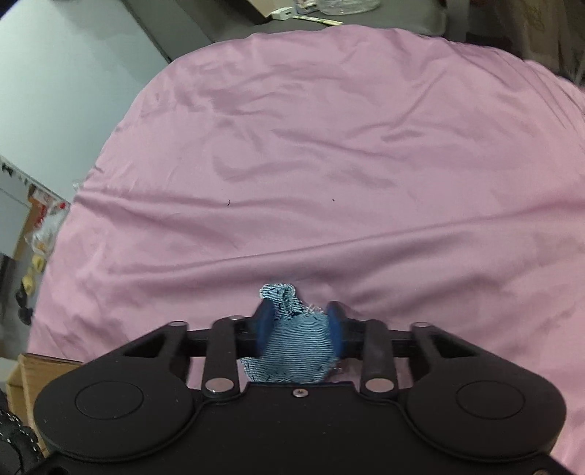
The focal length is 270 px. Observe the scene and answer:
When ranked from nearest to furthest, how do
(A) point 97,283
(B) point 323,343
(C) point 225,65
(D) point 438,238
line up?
(B) point 323,343 → (D) point 438,238 → (A) point 97,283 → (C) point 225,65

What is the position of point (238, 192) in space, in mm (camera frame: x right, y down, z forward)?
(-48, -39, 207)

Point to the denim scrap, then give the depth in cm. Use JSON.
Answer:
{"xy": [292, 346], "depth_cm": 12.4}

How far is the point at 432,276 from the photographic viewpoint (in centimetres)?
13.7

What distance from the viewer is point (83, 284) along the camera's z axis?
0.787 feet

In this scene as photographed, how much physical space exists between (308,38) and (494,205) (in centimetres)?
27.4

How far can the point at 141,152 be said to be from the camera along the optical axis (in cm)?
28.2

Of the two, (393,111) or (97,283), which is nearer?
(393,111)

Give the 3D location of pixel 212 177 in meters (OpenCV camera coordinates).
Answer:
(-0.075, -0.056, 0.222)

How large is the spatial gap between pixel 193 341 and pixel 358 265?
3.88 inches

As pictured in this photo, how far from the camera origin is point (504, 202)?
13.5 centimetres

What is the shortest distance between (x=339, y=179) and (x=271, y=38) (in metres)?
0.251

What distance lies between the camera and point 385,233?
15.4cm

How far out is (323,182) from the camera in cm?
18.6

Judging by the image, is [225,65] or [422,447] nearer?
[422,447]

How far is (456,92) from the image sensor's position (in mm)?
168

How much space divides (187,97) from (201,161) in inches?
5.38

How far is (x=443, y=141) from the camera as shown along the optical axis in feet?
0.539
